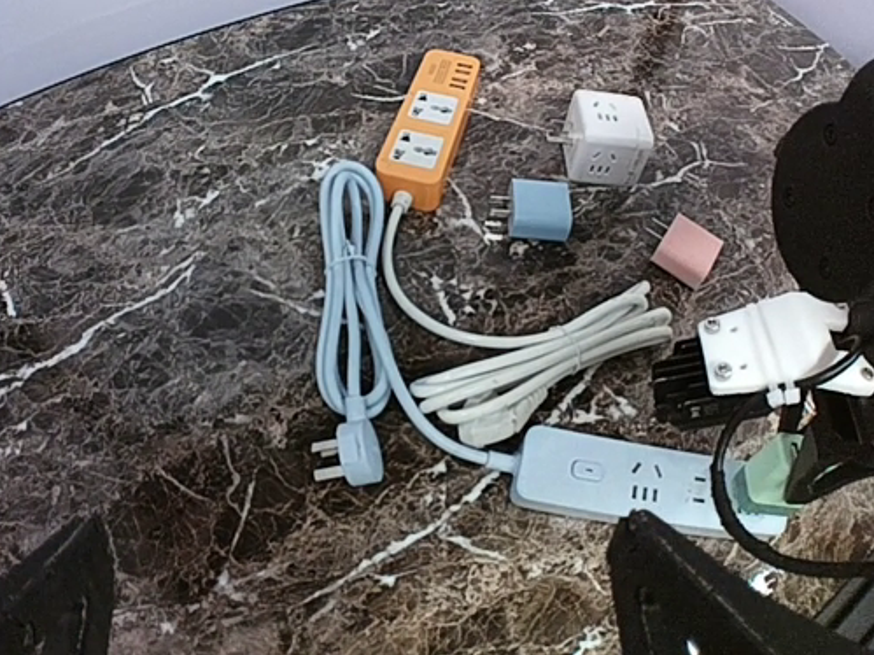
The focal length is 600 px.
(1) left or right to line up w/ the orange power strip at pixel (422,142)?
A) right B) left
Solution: A
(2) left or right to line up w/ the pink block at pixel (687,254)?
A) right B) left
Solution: A
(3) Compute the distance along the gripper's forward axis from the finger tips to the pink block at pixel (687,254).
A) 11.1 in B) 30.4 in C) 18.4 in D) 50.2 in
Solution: A
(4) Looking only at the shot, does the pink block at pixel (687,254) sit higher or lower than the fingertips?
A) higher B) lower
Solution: A
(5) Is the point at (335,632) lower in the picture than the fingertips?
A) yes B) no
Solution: A
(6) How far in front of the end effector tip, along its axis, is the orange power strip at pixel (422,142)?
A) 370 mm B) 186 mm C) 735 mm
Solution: A
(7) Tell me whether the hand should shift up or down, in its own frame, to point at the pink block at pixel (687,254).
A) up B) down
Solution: B
